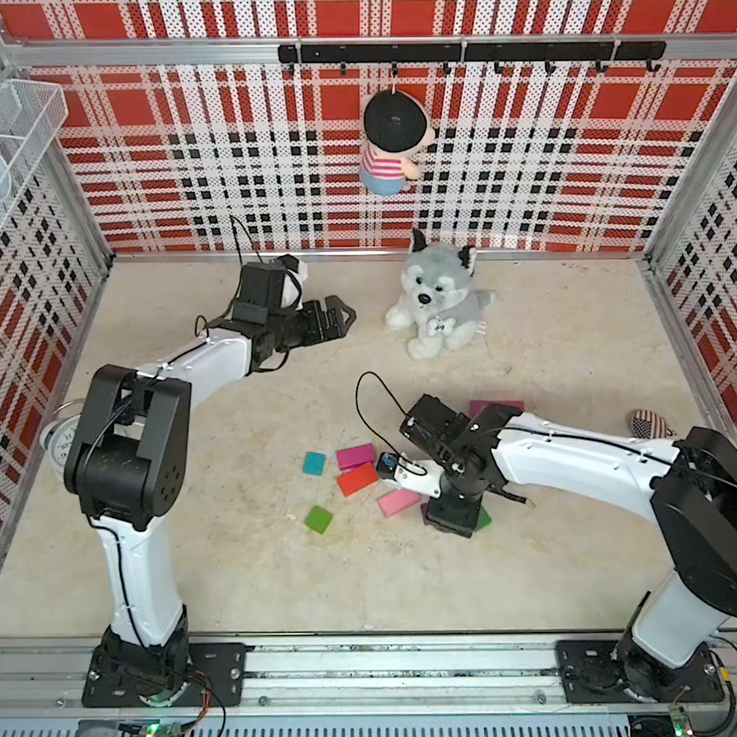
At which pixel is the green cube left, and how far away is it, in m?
(321, 520), 0.884 m
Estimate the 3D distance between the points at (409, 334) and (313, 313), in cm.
28.2
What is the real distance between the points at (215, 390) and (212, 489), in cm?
32.5
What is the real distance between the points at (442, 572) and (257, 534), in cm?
27.6
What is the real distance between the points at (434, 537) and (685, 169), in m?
0.834
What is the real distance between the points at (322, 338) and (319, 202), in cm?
41.8
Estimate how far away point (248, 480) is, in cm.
92.2
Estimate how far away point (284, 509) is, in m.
0.895
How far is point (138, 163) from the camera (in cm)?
110.5
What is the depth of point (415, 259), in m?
0.961
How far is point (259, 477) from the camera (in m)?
0.932
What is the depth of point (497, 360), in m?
1.077
